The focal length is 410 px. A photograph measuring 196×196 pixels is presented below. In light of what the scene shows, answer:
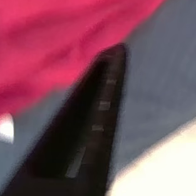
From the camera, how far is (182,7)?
20.5 centimetres

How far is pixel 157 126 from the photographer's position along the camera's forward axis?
269 mm

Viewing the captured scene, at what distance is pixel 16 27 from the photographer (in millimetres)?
200

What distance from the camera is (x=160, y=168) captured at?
0.873m

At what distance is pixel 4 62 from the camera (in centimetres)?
21.0
